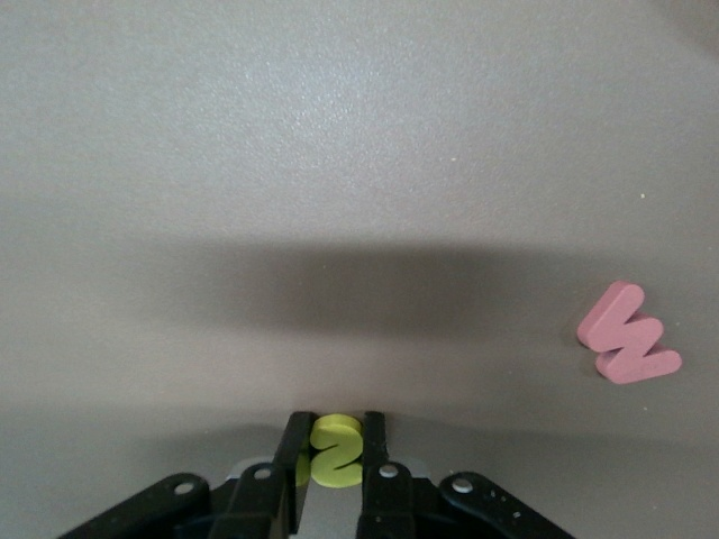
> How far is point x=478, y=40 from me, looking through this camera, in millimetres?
132 millimetres
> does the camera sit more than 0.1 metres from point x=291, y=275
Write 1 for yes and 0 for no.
1
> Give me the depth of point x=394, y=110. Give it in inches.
5.4 inches
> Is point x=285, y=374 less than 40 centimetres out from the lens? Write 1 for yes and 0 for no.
1
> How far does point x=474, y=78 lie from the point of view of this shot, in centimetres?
13.4 centimetres
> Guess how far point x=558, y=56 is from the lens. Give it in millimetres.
133 millimetres
